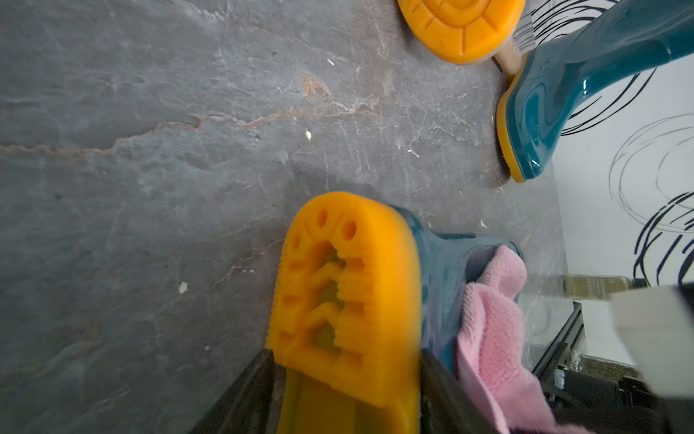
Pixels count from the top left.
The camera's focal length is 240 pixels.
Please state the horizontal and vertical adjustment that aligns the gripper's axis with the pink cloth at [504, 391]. To center the pink cloth at [504, 391] on the tool axis, the gripper moves 4 in right and 3 in down.
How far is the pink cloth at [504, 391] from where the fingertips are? The Euclidean distance from the gripper fingertips to the pink cloth at [504, 391] is 5 in.
